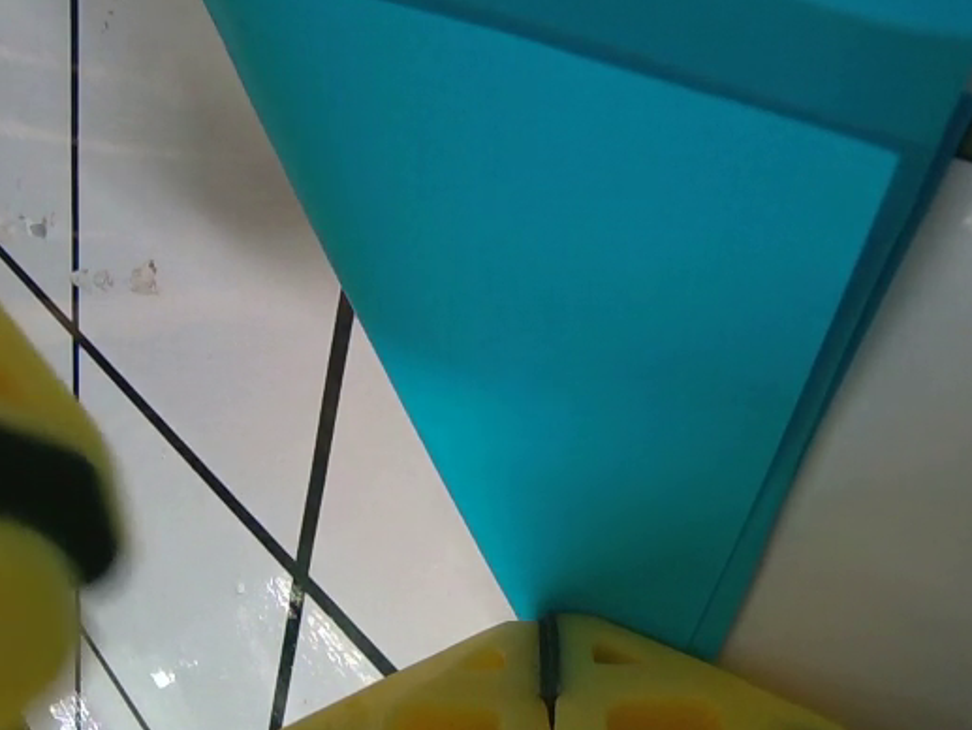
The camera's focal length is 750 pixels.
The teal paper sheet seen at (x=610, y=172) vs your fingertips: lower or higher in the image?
Higher
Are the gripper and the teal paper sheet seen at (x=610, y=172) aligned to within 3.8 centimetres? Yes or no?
No
